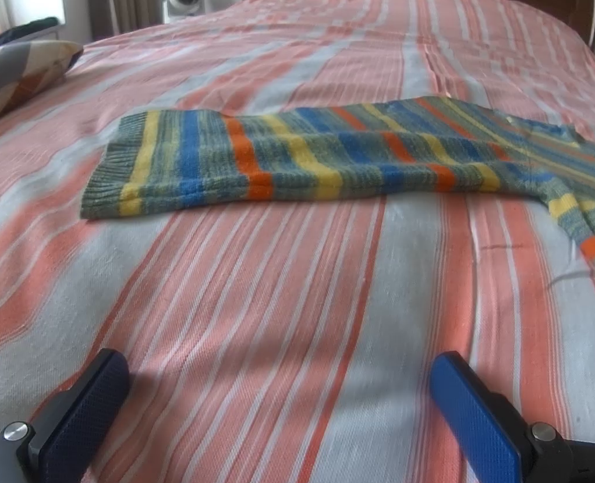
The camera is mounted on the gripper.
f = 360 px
**Question:** Estimate, in the real 3D scene, the distance from pixel (474, 346) to pixel (463, 174).
**Answer:** Around 3.9 inches.

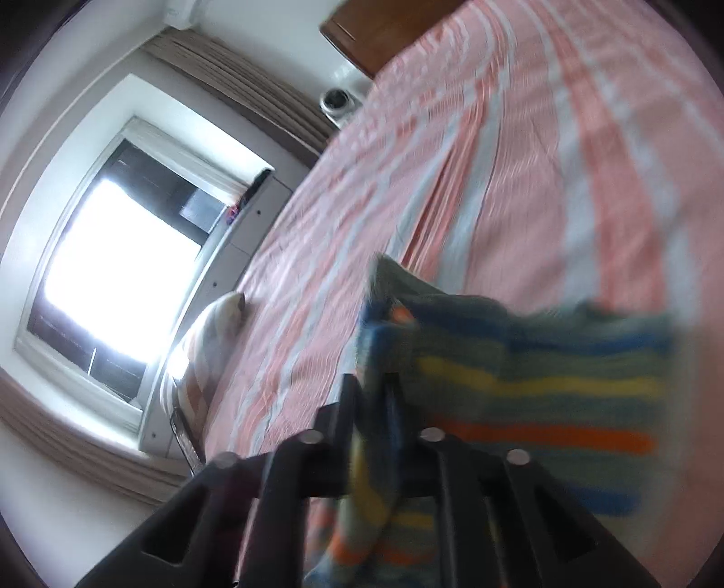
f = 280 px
**Question:** Estimate, in the real 3D scene, the distance from pixel (483, 121) to pixel (436, 388).
**Answer:** Around 13.7 inches.

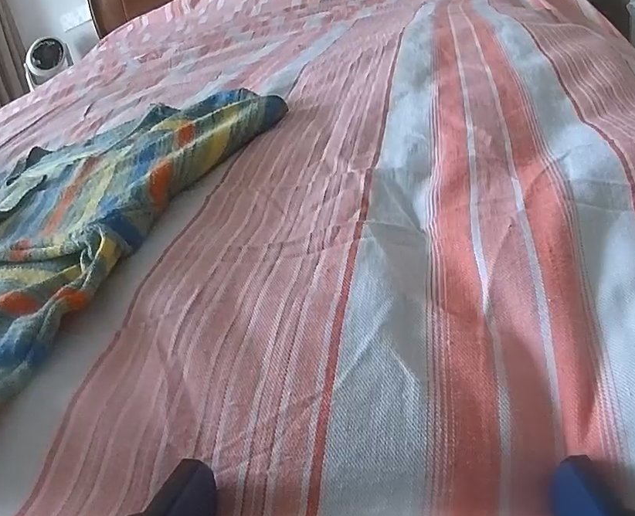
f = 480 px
**Question:** Estimate, in the real 3D scene, the distance from pixel (608, 242) to pixel (560, 154).
**Answer:** Around 2.6 inches.

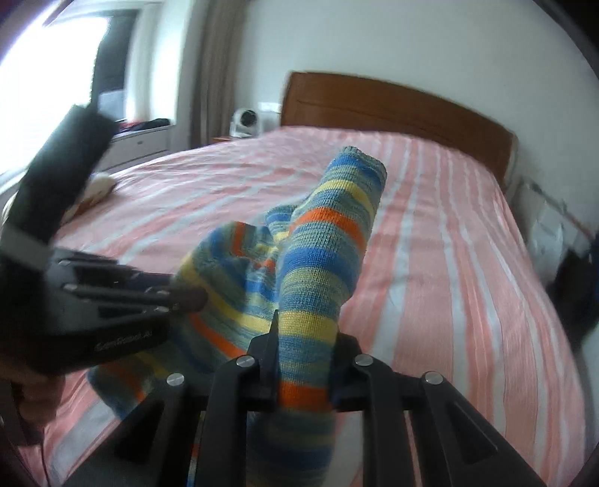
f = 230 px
**Question:** Estimate, in the real 3D scene, the distance from pixel (200, 94) to pixel (343, 86).
**Answer:** Around 48.9 inches.

